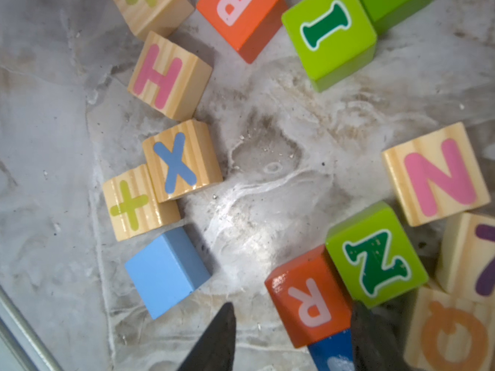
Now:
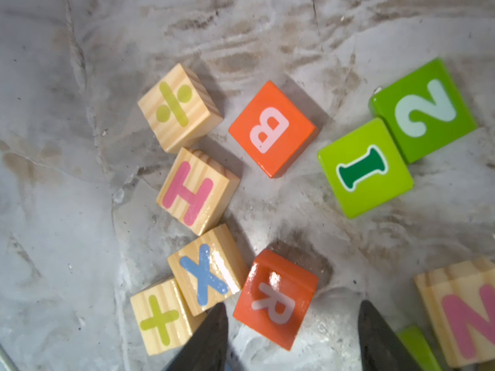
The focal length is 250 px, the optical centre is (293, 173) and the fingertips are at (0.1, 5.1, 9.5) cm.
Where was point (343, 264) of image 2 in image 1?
[312, 147]
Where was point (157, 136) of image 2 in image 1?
[127, 21]
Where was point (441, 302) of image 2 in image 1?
[404, 161]
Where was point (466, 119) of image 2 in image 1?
out of view
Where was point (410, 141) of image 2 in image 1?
out of view
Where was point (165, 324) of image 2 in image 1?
[134, 209]
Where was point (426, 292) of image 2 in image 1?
[390, 156]
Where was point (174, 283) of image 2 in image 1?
[145, 168]
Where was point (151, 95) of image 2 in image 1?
out of view
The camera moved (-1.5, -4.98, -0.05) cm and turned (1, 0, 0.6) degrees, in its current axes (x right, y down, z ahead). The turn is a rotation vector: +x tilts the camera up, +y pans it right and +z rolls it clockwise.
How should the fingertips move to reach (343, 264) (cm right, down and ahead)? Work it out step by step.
Match in image 1: (312, 147)
Lens distortion: small
Without the rotation = (312, 147) rotated by (-1, 0, -0.6) degrees = (312, 151)
Parallax in y = 151 - 264 = -113 px
Pixels from centre = 151 - 173 = -22 px
Depth = (focal length × move down - pixels from centre × move ahead) / parallax = (250 × (-4.98) - (-22) × (-0.05)) / (-113) = (-1245 - 1.1) / (-113) = -1246.1 / (-113) = 11.0 cm
Right of the camera ≈ 2.2 cm
Down from the camera ≈ 3.8 cm
Offset = (right, down, depth) - fingertips = (2.2, 3.8, 11.0) - (0.1, 5.1, 9.5) = (2.1, -1.3, 1.5) cm
Is that point where the fingertips would close? no
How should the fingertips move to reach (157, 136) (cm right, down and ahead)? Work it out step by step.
Match in image 1: (127, 21)
Lens distortion: small
Without the rotation = (127, 21) rotated by (-1, 0, -0.6) degrees = (127, 29)
Parallax in y = 29 - 136 = -107 px
Pixels from centre = 29 - 173 = -144 px
Depth = (focal length × move down - pixels from centre × move ahead) / parallax = (250 × (-4.98) - (-144) × (-0.05)) / (-107) = (-1245 - 7.2) / (-107) = -1252.2 / (-107) = 11.7 cm
Right of the camera = (x - centre x) × depth / focal length = (157 - 293) × 11.7 / 250 = -6.4 cm
Down from the camera = (y - centre y) × depth / focal length = (136 - 173) × 11.7 / 250 = -1.7 cm
Offset = (right, down, depth) - fingertips = (-6.4, -1.7, 11.7) - (0.1, 5.1, 9.5) = (-6.5, -6.8, 2.2) cm
Is that point where the fingertips would close? no
